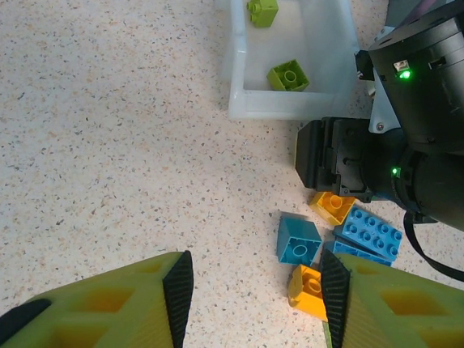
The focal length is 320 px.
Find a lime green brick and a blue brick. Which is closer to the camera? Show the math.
Lime green brick: pixel (263, 7), depth ~ 33.6 cm
Blue brick: pixel (299, 242), depth ~ 28.5 cm
Compare the depths: 28.5 < 33.6
Closer to the camera: blue brick
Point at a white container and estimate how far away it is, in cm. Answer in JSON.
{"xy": [312, 31], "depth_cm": 36.5}
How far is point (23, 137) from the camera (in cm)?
26.9
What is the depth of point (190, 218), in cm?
28.8
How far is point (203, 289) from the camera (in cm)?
27.4
